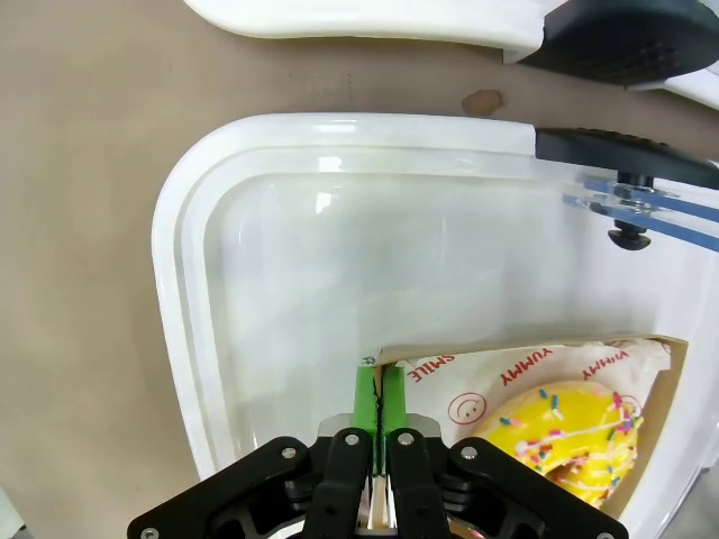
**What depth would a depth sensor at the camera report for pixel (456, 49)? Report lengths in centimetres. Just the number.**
13.2

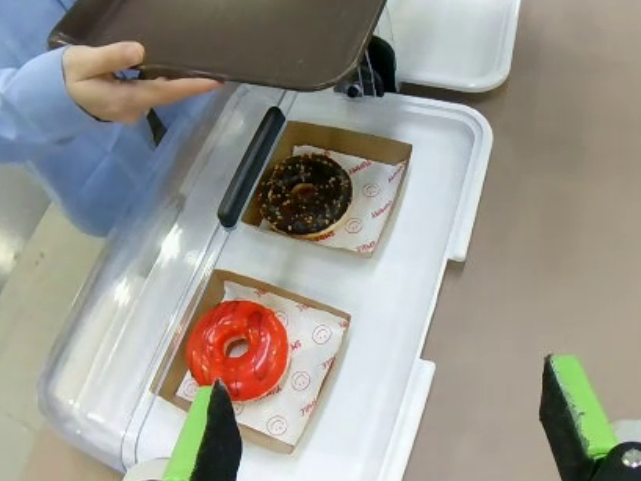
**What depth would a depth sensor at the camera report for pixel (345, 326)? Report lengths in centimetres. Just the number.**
49.2

